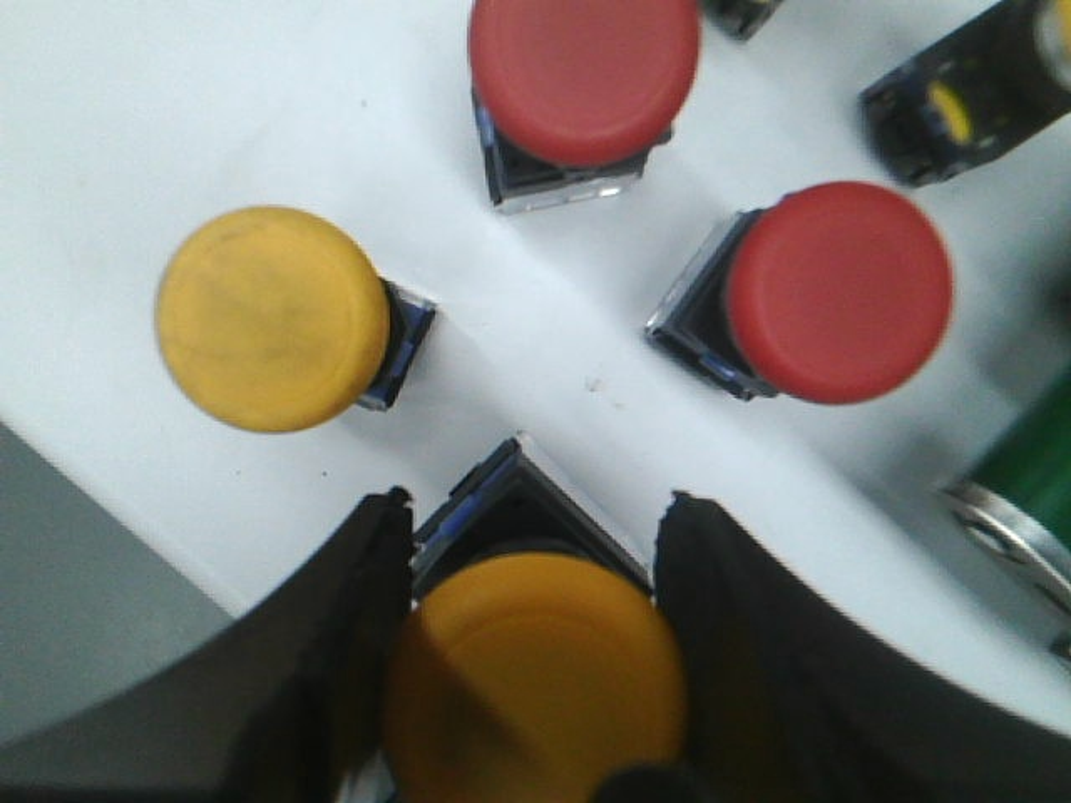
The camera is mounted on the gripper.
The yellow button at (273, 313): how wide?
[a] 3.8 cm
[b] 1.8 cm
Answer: [a]
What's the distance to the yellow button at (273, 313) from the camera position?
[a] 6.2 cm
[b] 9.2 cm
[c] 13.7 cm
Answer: [c]
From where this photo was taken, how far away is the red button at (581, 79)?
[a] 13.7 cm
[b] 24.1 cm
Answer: [a]
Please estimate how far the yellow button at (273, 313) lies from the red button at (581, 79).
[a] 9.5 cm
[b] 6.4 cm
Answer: [b]
